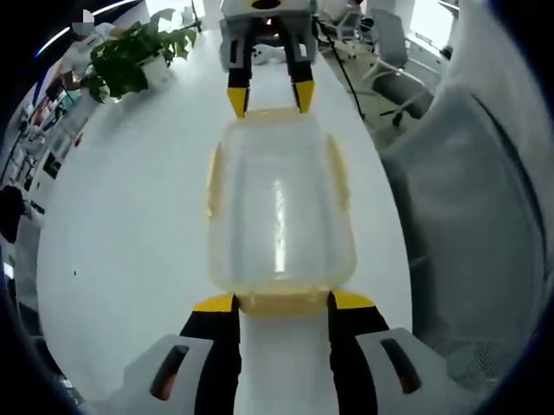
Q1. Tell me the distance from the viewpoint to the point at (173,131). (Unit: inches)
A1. 11.2 inches

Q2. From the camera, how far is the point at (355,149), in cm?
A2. 25.1 centimetres

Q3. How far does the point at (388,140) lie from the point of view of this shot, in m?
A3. 1.221 metres

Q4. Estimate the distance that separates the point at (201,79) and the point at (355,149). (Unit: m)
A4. 0.440 metres

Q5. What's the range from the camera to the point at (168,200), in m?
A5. 0.225 metres

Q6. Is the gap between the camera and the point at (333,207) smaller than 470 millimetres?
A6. Yes

